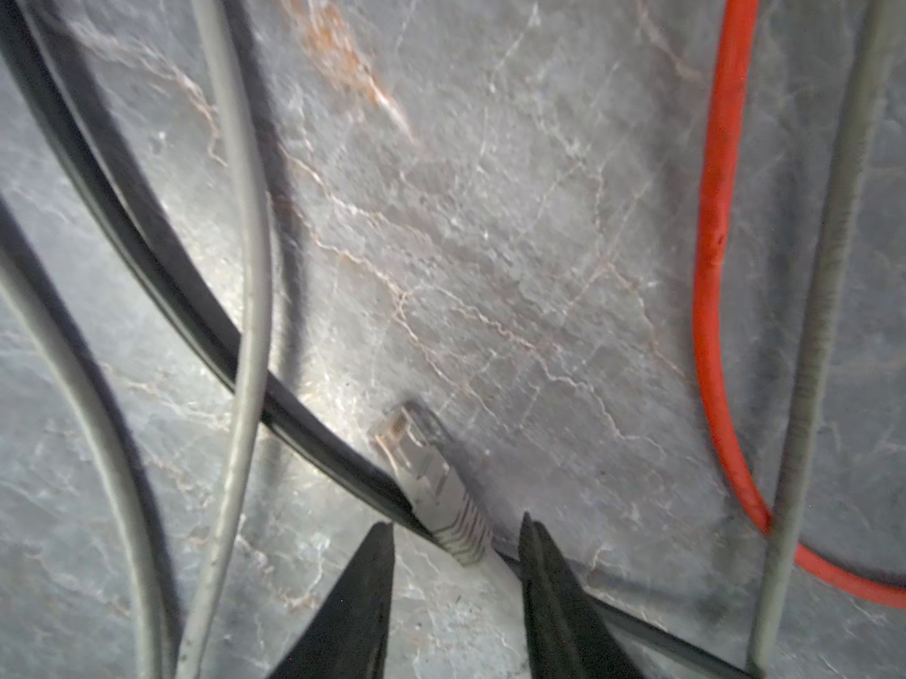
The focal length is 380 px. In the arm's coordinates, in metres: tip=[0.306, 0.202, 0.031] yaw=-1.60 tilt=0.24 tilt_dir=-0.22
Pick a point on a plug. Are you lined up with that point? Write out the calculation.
Plug: at (424, 470)
Going straight down, the gripper lands at: (451, 529)
Error right in the picture ~ -0.006 m
Error up in the picture ~ 0.014 m
Picture right, in the arm's axes = (cos(yaw), sin(yaw)) = (cos(-1.60), sin(-1.60)) = (-0.029, -1.000)
Picture up, in the arm's axes = (-sin(yaw), cos(yaw)) = (1.000, -0.029)
Move = error right * picture right + error up * picture up = -0.006 * (-0.029, -1.000) + 0.014 * (1.000, -0.029) = (0.014, 0.006) m
New position = tip + move = (0.306, 0.202) + (0.014, 0.006) = (0.320, 0.208) m
Length of the move = sqrt(0.014**2 + 0.006**2) = 0.015 m
Lined up (within 0.02 m)? 0.015 < 0.02, so yes
